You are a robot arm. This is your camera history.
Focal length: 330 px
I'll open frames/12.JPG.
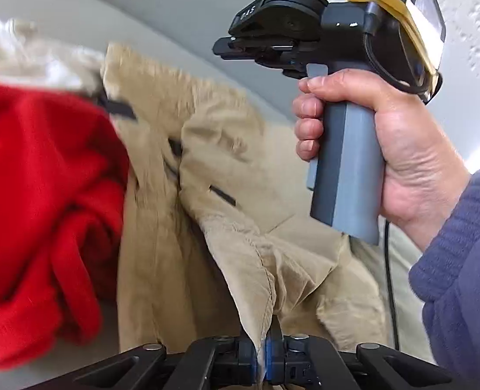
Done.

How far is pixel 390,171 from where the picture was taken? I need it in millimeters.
175
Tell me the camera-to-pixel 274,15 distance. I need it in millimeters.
176
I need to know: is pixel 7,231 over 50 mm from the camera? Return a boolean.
true
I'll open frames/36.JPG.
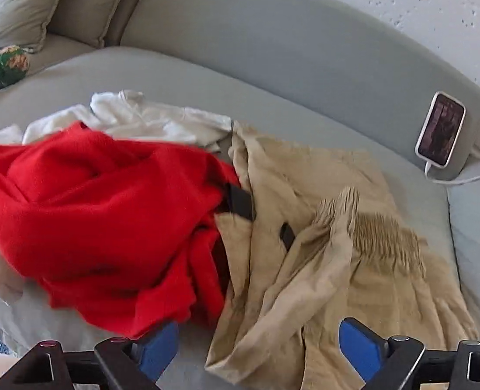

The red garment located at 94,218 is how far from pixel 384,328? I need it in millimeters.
225
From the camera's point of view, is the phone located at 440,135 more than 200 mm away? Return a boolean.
true
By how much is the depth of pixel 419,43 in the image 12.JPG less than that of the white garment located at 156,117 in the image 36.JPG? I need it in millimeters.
229
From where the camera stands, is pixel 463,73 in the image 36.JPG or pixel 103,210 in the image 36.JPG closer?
pixel 103,210 in the image 36.JPG
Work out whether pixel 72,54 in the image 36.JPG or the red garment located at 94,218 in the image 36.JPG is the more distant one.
pixel 72,54 in the image 36.JPG
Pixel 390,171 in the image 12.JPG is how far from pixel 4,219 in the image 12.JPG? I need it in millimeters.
189
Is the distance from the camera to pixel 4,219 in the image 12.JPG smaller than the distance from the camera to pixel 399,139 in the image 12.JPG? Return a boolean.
true
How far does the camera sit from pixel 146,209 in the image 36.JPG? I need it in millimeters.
191
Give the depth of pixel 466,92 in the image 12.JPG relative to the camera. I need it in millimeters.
705
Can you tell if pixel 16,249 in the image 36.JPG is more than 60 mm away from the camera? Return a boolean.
true
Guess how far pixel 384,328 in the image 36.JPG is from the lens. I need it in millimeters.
225
